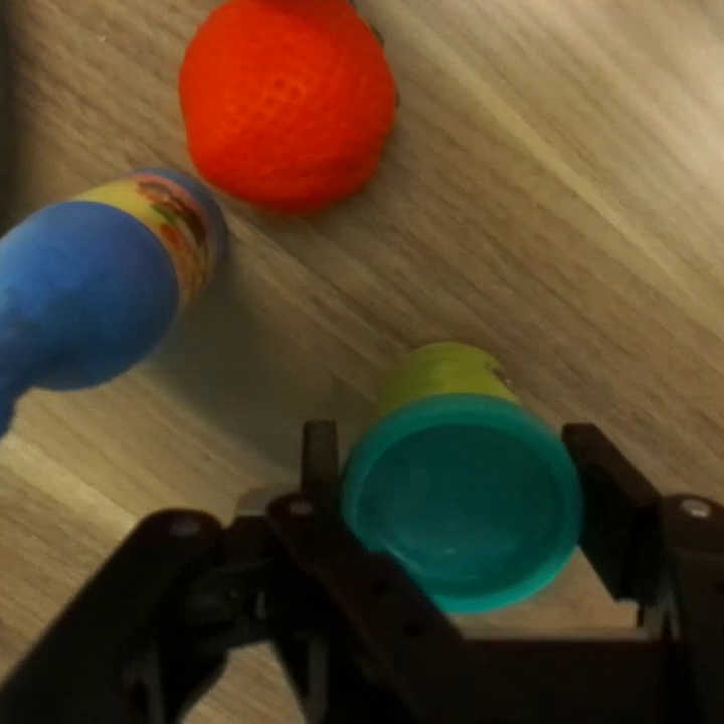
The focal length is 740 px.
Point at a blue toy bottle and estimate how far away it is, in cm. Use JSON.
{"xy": [71, 291], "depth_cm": 11.5}
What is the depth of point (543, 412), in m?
0.203
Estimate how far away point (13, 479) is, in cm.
22.4
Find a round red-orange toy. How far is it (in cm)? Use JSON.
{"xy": [288, 106], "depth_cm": 13.7}
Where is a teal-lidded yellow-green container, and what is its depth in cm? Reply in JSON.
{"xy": [464, 504], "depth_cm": 15.8}
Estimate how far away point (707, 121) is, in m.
0.172
